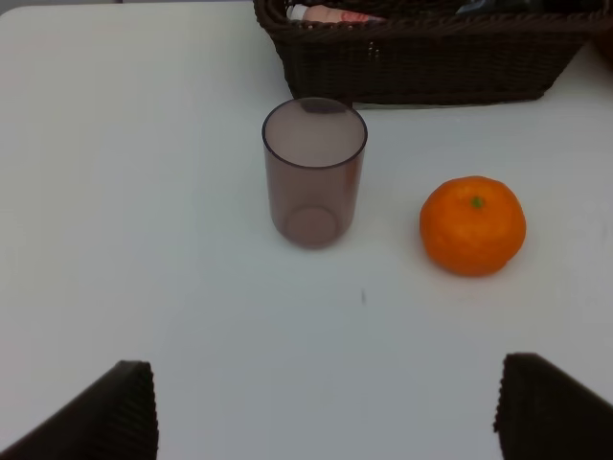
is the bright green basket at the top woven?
it looks woven, but it's dark brown, not green.
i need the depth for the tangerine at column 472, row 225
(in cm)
40.2
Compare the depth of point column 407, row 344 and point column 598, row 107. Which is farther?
point column 598, row 107
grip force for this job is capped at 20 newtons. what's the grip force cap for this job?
the grip force is capped at 20 newtons.
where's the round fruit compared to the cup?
the fruit is on the table to the right of the cup.
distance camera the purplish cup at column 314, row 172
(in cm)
36.9
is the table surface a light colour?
yes, the table surface is pale, close to white.
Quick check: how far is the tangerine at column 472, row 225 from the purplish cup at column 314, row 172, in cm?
11.9
